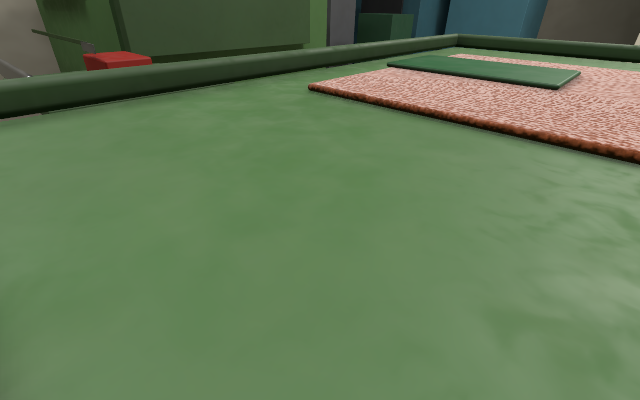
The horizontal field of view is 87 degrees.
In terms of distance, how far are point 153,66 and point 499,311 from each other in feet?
1.431

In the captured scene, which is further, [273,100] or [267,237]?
[273,100]

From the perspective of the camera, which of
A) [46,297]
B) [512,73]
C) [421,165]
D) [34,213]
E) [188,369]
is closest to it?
[188,369]

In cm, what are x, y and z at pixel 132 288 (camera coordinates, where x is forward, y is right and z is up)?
(13.7, -7.6, -3.6)

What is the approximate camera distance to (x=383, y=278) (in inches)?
5.69

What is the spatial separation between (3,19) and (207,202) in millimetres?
4527

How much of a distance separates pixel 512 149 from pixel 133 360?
293 millimetres

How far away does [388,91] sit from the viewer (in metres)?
0.415

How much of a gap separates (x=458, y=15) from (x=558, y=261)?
18.201 ft

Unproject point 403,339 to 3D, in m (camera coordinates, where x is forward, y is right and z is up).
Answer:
(0.118, 0.029, -0.049)

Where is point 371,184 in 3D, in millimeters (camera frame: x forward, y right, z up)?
(220, 34, 10)

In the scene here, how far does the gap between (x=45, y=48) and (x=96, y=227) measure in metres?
4.568

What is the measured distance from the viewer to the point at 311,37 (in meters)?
3.237

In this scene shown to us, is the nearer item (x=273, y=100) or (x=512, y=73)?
(x=273, y=100)

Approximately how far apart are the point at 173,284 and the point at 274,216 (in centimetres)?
6.4

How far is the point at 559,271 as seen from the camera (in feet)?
0.493

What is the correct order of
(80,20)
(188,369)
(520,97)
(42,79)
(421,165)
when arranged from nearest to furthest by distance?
(188,369) < (421,165) < (42,79) < (520,97) < (80,20)

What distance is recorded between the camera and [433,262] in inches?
6.07

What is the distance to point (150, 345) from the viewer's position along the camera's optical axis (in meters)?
0.115

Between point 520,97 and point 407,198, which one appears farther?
point 520,97

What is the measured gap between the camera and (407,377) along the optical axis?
4.18 inches

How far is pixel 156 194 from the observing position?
20.4 centimetres

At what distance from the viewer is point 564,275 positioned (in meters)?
0.148
